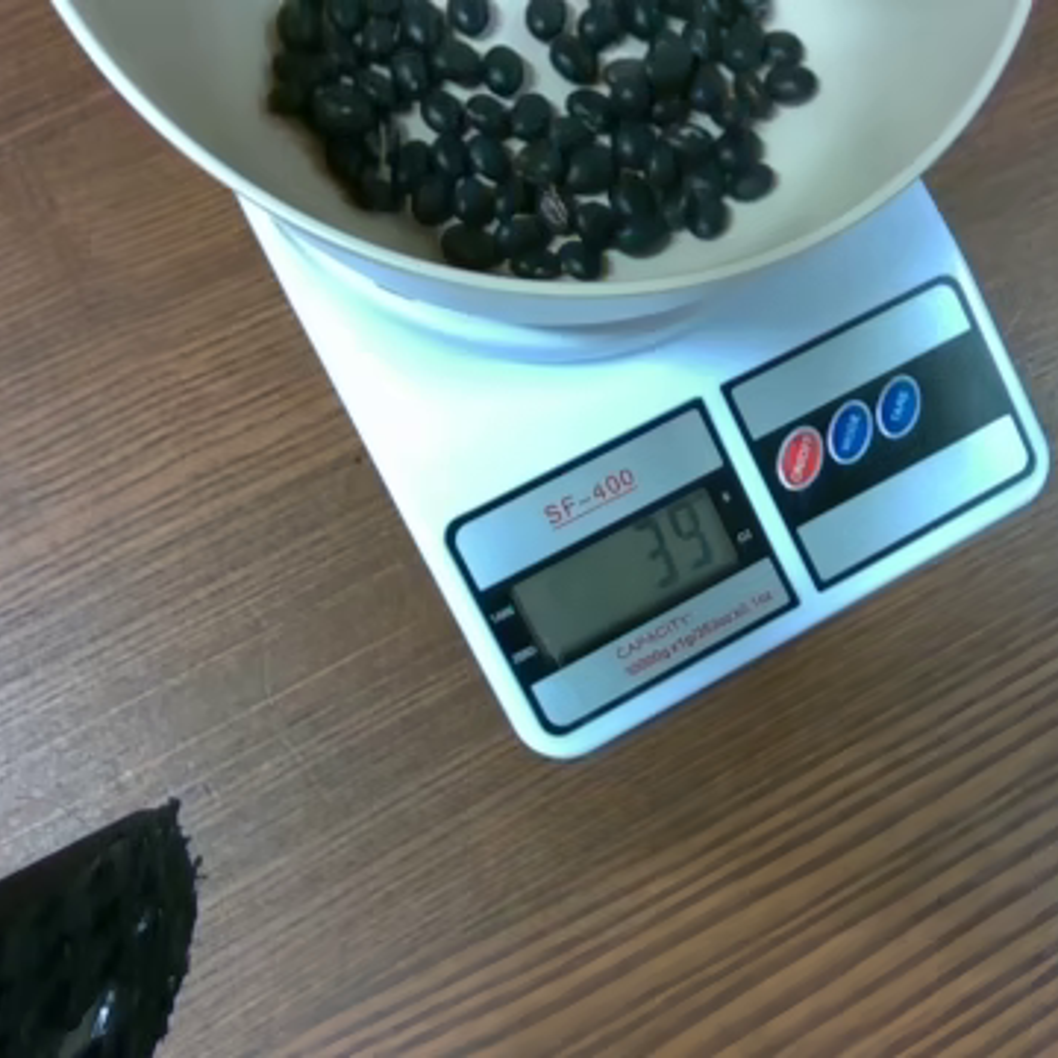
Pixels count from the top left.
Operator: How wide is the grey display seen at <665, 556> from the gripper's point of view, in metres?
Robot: 0.021 m
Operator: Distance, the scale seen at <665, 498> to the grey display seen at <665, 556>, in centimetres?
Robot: Looks like 1.4 cm.
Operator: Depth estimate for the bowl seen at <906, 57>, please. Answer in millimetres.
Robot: 185 mm or so.
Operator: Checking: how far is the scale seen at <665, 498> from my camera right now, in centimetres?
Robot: The camera is 22.5 cm from the scale seen at <665, 498>.
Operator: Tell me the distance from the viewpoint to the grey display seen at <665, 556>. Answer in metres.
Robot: About 0.226 m.
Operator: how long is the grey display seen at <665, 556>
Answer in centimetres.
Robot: It's 5.0 cm long.
